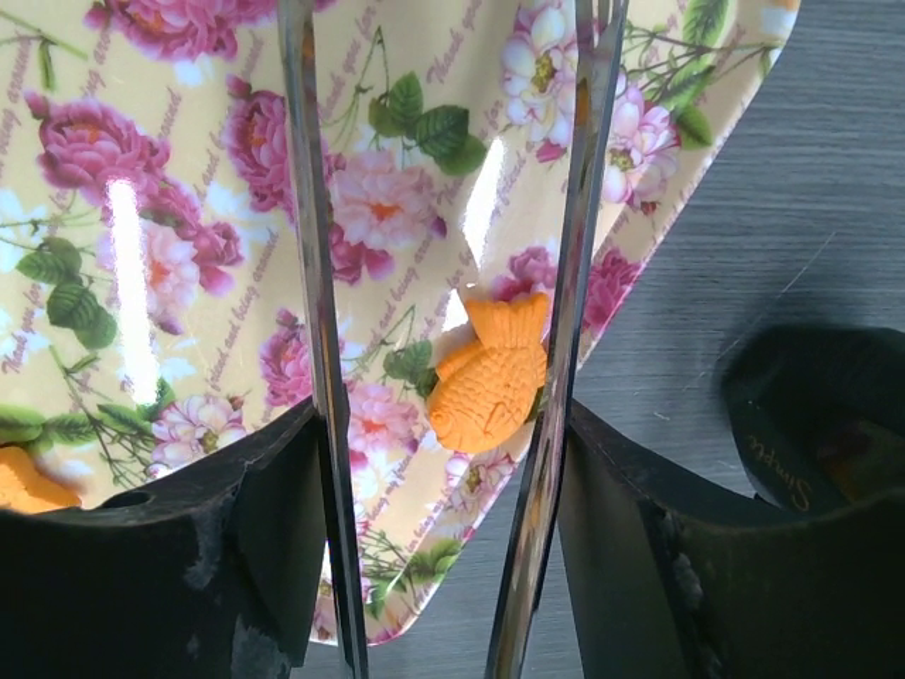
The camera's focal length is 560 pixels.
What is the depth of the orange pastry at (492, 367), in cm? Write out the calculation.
Actual span ≈ 5.5 cm
Edge pixels: (470, 453), (509, 303)
Span in the image = √((509 − 470)² + (453 − 303)²) = 155 px
Depth = focal length × actual span ÷ span in the image = 560 × 5.5 ÷ 155 = 19.9 cm
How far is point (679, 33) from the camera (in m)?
0.164
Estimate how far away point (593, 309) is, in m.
0.192
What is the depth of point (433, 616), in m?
0.264
